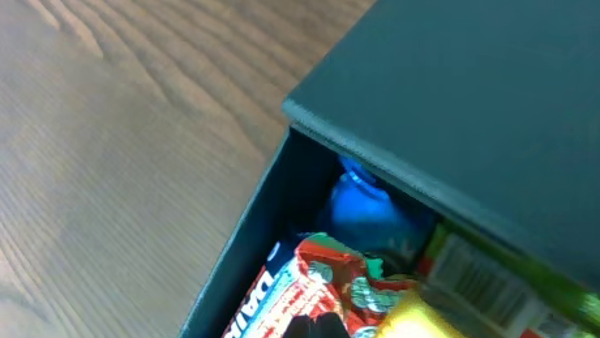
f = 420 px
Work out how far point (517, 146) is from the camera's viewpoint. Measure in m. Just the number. 0.113
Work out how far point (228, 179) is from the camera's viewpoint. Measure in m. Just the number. 0.242
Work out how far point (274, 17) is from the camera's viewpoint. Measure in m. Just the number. 0.241
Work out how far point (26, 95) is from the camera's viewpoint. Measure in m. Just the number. 0.343
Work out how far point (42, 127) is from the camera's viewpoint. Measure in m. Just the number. 0.328
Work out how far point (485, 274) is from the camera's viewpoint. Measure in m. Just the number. 0.151
